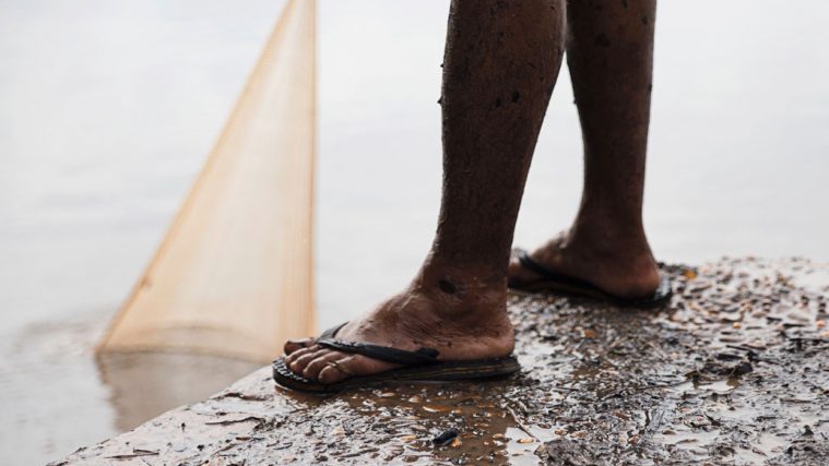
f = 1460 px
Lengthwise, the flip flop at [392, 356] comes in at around 24 centimetres.
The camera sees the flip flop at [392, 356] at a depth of 145 centimetres.
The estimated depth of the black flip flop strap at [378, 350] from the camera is 145 centimetres.
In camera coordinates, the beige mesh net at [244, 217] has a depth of 216 centimetres.
